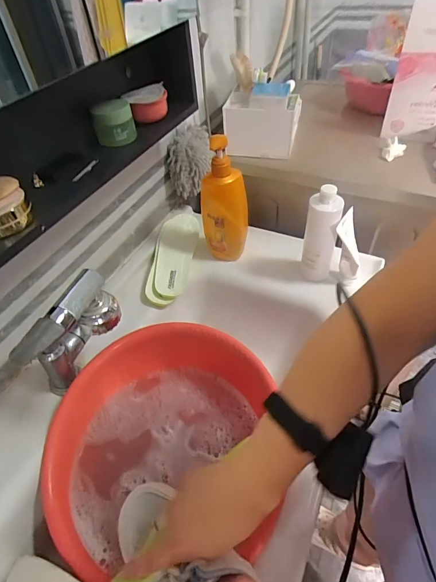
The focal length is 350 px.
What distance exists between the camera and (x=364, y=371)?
31.2 centimetres

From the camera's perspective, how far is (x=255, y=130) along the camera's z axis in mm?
771

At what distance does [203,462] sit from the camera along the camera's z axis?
0.551m

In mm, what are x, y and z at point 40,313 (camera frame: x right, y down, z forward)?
(-298, 37, 590)

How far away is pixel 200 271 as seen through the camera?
0.762m

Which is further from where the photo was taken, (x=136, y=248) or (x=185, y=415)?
(x=136, y=248)

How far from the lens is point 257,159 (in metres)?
0.828

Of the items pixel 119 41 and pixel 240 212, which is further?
pixel 119 41

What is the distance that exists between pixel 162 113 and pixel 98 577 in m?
0.691

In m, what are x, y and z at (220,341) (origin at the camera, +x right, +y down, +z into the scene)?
(0.004, 0.081, 0.562)

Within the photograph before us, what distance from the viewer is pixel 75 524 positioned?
19.69 inches

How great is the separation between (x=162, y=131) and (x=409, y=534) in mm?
643

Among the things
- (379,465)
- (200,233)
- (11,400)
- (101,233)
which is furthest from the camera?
(200,233)

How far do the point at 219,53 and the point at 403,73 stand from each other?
0.412 m

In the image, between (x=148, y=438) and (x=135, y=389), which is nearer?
(x=148, y=438)

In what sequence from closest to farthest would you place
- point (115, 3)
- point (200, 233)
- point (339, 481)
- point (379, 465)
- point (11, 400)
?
point (339, 481) < point (379, 465) < point (11, 400) < point (200, 233) < point (115, 3)

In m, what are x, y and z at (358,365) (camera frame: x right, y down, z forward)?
(0.125, 0.066, 0.313)

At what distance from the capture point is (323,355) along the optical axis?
0.322 metres

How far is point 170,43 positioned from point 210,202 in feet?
0.834

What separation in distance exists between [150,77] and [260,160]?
325 mm

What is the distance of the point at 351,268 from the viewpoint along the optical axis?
695 millimetres

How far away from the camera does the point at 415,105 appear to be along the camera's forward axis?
30.83 inches

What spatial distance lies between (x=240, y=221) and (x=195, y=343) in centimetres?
27.1
